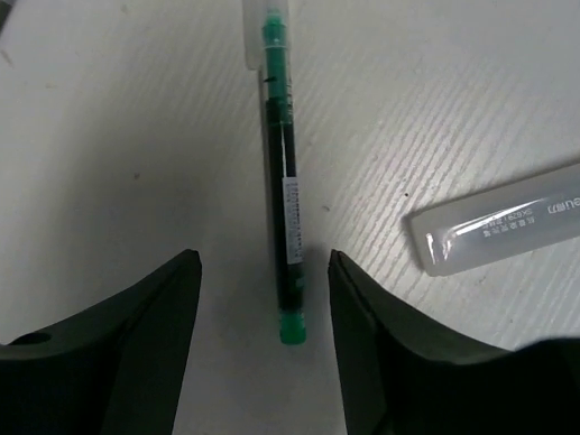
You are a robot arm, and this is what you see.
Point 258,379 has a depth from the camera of 16.3 centimeters.
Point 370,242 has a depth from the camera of 16.0 centimeters.
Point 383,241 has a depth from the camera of 16.0 centimeters.
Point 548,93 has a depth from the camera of 15.6 centimeters.
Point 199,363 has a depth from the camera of 16.2 centimeters.
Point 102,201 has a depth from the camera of 15.8 centimeters.
